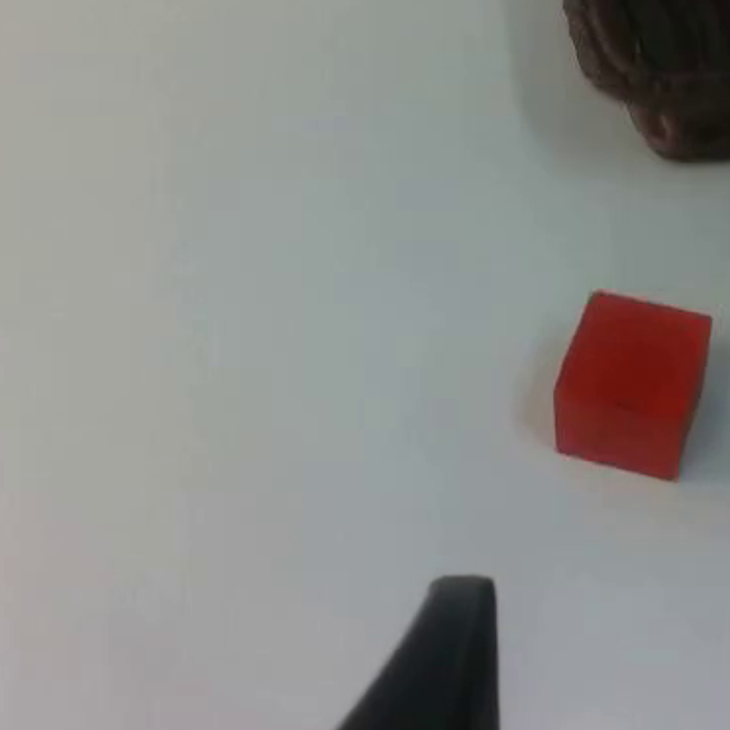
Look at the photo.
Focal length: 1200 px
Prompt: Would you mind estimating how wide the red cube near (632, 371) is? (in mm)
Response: 50 mm

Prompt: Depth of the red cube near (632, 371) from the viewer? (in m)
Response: 0.434 m

